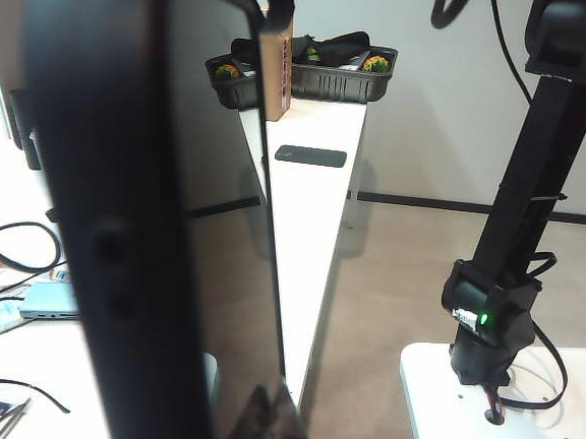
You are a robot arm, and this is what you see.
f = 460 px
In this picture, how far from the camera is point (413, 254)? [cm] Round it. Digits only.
206
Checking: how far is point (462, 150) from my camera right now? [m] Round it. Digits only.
2.17
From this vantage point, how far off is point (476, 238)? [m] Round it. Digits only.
2.20
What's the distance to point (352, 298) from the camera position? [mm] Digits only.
1770
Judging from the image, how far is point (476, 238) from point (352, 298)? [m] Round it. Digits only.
0.81
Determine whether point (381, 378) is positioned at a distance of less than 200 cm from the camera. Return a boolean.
True
